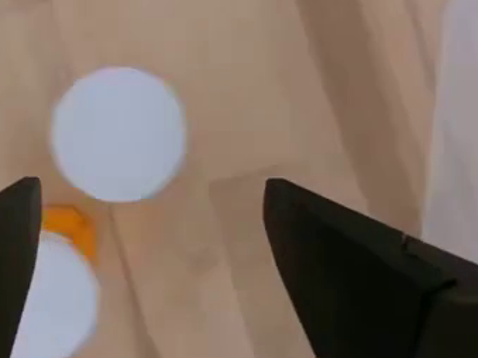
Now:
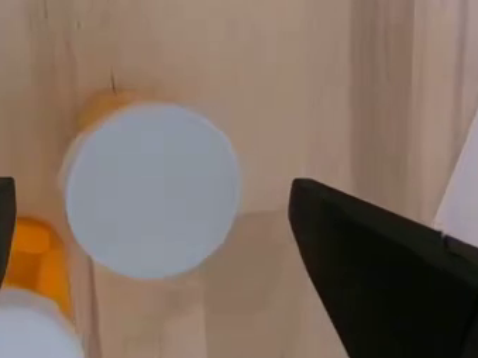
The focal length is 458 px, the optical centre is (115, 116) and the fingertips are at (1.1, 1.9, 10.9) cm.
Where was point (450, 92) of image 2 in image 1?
[409, 33]
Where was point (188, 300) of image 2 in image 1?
[212, 258]
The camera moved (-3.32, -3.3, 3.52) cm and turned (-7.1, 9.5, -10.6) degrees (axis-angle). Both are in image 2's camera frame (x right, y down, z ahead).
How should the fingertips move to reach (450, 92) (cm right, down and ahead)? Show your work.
Same point in image 1: (409, 33)
Lens distortion: small
Without the rotation = (409, 33) rotated by (7.1, -9.5, 10.6) degrees = (331, 29)
Parallax in x = 331 - 450 = -119 px
Pixels from centre = 331 - 115 = 216 px
Depth = (focal length · move right - pixels from centre · move ahead) / parallax = (458 · (-3.32) - 216 · 3.52) / (-119) = (-1520.56 - 760.32) / (-119) = -2280.88 / (-119) = 19.2 cm
Right of the camera ≈ 14.2 cm
Down from the camera ≈ -1.0 cm
From the fingertips = (right, down, depth) - fingertips = (14.2, -1.0, 19.2) - (1.1, 1.9, 10.9) = (13.1, -2.9, 8.3) cm
If I closed now, would that point be between the fingertips? no
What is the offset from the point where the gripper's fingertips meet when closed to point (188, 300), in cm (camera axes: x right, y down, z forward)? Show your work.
Same point in image 1: (212, 258)
Lens distortion: small
Without the rotation = (212, 258) rotated by (7.1, -9.5, 10.6) degrees = (112, 204)
Parallax in y = 204 - 300 = -96 px
Pixels from centre = 204 - 116 = 88 px
Depth = (focal length · move down - pixels from centre · move ahead) / parallax = (458 · (-3.3) - 88 · 3.52) / (-96) = (-1511.4 - 309.76) / (-96) = -1821.16 / (-96) = 19.0 cm
Right of the camera = (x - centre x) · depth / focal length = (188 - 115) · 19.0 / 458 = 3.0 cm
Down from the camera = (y - centre y) · depth / focal length = (300 - 116) · 19.0 / 458 = 7.6 cm
From the fingertips = (right, down, depth) - fingertips = (3.0, 7.6, 19.0) - (1.1, 1.9, 10.9) = (1.9, 5.7, 8.1) cm
If I closed now, would that point be between the fingertips? no
